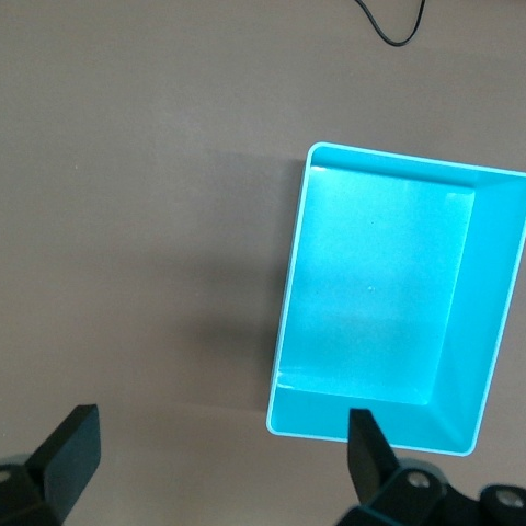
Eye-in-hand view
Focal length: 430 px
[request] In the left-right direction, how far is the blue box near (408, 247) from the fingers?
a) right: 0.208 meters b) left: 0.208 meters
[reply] a
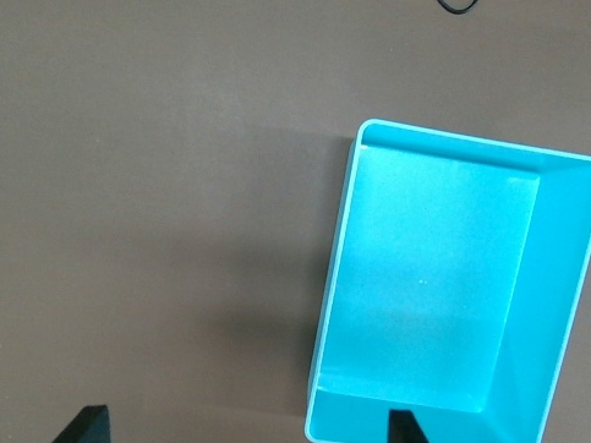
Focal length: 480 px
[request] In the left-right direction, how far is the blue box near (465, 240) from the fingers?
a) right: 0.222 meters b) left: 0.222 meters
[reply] a
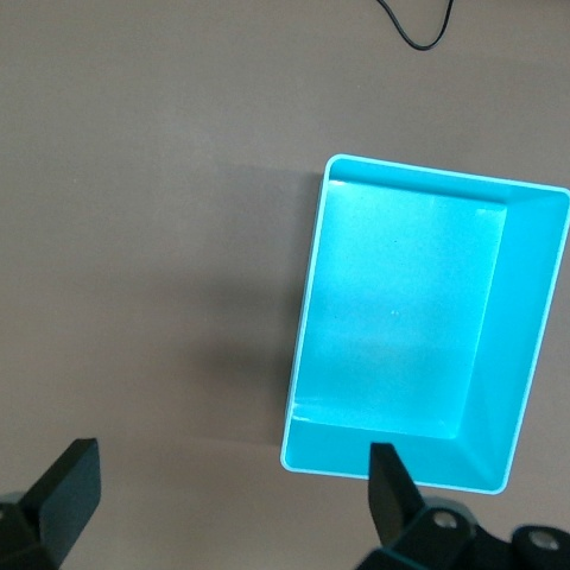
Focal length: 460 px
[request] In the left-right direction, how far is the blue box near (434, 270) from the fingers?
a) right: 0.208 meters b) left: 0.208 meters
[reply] a
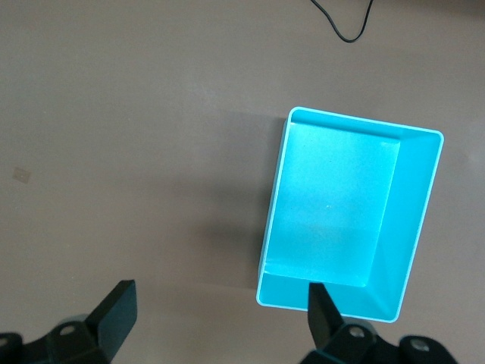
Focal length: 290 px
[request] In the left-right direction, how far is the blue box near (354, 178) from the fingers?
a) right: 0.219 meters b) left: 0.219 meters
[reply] a
